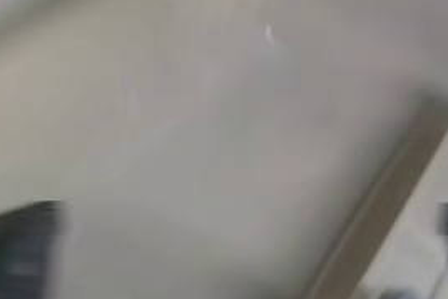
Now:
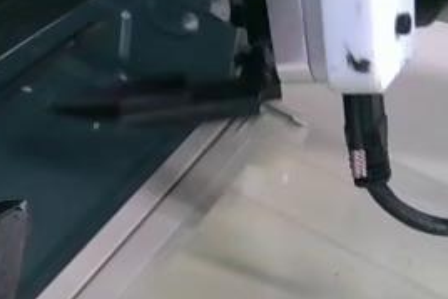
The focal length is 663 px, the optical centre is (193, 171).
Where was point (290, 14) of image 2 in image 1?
out of view
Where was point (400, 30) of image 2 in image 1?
out of view
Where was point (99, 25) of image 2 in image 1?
out of view
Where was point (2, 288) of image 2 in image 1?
on the gripper
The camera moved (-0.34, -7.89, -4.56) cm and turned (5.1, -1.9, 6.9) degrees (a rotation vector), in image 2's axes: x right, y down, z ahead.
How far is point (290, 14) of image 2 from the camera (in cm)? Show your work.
In image 1: out of view, so can't triangulate
Depth ≈ 17.1 cm
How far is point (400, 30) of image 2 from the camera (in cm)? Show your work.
In image 1: out of view, so can't triangulate
Depth ≈ 17.5 cm
